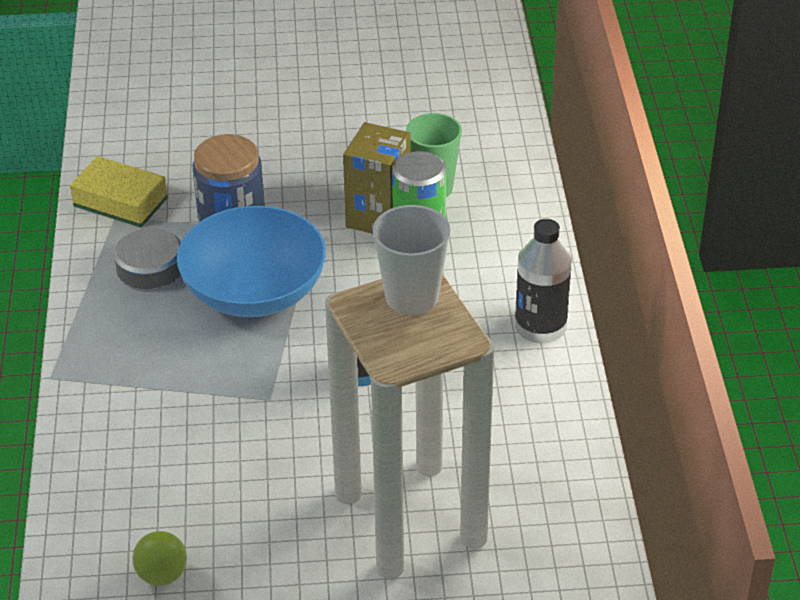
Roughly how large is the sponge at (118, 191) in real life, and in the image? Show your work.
Real span ~ 11.5 cm
Endpoints: (76, 178), (161, 204)
Apparent span = sqrt((161 - 76)**2 + (204 - 178)**2) = 89 px
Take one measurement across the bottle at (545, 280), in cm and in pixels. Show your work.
Real span ~ 6.0 cm
Endpoints: (517, 278), (569, 282)
Apparent span = sqrt((569 - 517)**2 + (282 - 278)**2) = 52 px
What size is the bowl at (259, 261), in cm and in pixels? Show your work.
Real span ~ 17.9 cm
Endpoints: (177, 261), (324, 261)
Apparent span = 324 - 177 = 147 px
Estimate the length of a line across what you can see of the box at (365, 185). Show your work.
Real span ~ 13.8 cm
Endpoints: (353, 228), (384, 126)
Apparent span = sqrt((384 - 353)**2 + (228 - 126)**2) = 107 px
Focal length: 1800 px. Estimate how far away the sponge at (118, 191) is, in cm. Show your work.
Distance from the camera = focal length * real span / apparent span = 1800 * 11.5 / 89 = 232.6 cm
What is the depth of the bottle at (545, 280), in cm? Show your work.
Distance from the camera = focal length * real span / apparent span = 1800 * 6.0 / 52 = 207.7 cm
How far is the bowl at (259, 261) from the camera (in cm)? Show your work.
Distance from the camera = focal length * real span / apparent span = 1800 * 17.9 / 147 = 219.2 cm
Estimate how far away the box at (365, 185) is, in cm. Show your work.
Distance from the camera = focal length * real span / apparent span = 1800 * 13.8 / 107 = 232.1 cm
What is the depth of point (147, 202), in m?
2.31
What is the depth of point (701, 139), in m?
3.58
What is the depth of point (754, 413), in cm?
303.1
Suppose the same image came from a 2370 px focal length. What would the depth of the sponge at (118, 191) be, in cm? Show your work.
Distance from the camera = focal length * real span / apparent span = 2370 * 11.5 / 89 = 306.2 cm
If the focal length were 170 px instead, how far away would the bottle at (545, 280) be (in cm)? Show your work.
Distance from the camera = focal length * real span / apparent span = 170 * 6.0 / 52 = 19.6 cm
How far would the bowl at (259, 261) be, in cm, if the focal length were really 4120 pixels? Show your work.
Distance from the camera = focal length * real span / apparent span = 4120 * 17.9 / 147 = 501.7 cm
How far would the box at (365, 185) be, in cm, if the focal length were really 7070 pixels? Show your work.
Distance from the camera = focal length * real span / apparent span = 7070 * 13.8 / 107 = 911.8 cm
